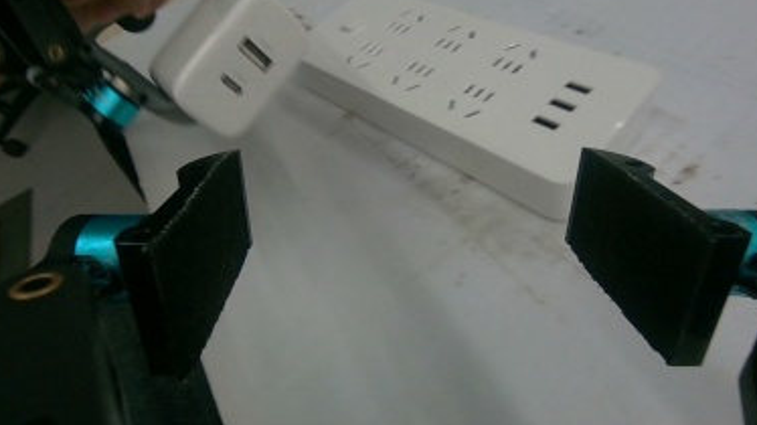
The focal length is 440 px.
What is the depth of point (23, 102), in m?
1.76
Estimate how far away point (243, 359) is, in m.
0.21
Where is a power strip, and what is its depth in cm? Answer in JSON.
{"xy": [492, 94], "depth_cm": 22.9}
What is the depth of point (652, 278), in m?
0.08
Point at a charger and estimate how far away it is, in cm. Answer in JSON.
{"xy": [227, 59], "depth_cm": 14.9}
